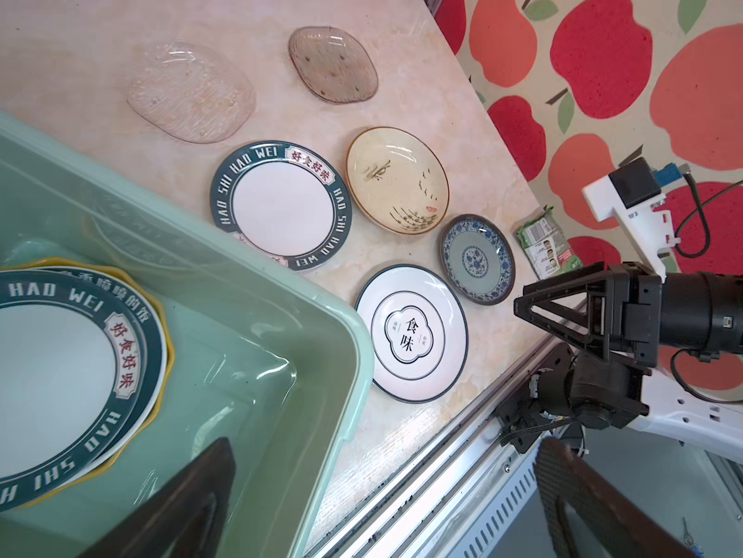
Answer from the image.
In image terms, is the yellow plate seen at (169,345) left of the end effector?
Yes
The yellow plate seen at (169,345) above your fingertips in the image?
Yes
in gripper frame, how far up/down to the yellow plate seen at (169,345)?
11.7 cm down
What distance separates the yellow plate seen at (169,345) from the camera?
Approximately 32.0 cm
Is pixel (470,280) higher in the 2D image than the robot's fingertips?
Yes
